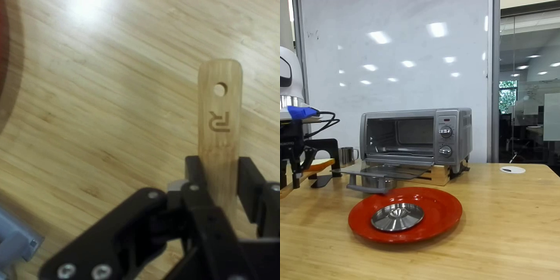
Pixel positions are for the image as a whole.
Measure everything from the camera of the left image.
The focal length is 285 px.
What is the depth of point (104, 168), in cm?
23.8
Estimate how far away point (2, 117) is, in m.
0.24
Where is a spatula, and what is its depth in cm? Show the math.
Location: (219, 132)
Edges: (198, 138), (239, 139)
Span in the image = sqrt((239 - 198)^2 + (139 - 138)^2) = 41 px
Real span: about 2.3 cm
Distance = focal length * real span / span in the image = 285 * 2.3 / 41 = 16.0 cm
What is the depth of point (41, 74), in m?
0.23
